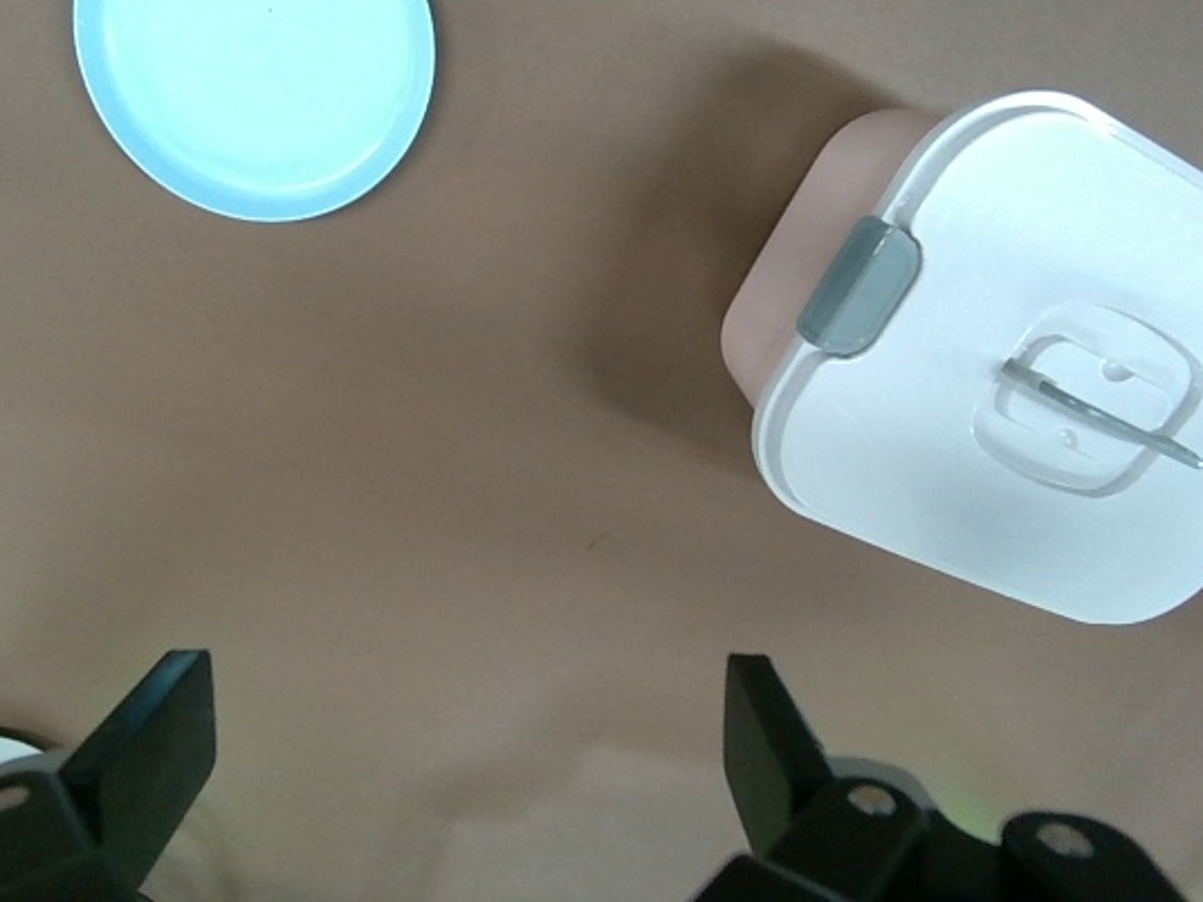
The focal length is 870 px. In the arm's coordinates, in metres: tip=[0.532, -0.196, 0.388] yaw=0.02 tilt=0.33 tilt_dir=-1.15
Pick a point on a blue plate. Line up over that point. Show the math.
Blue plate: pixel (254, 14)
Where the gripper would land: (416, 231)
Error right in the image ≈ -0.079 m
Error up in the image ≈ 0.125 m
Image right, in the arm's axes = (cos(yaw), sin(yaw)) = (cos(0.02), sin(0.02)) = (1.000, 0.020)
Image up, in the arm's axes = (-sin(yaw), cos(yaw)) = (-0.020, 1.000)
Move = error right * image right + error up * image up = -0.079 * (1.000, 0.020) + 0.125 * (-0.020, 1.000) = (-0.082, 0.123) m
Goal = tip + move = (0.532, -0.196) + (-0.082, 0.123) = (0.450, -0.073) m
Distance to move = sqrt((-0.082)^2 + 0.123^2) = 0.148 m
Lined up before the move (within 0.02 m)? 0.148 >= 0.02, so no
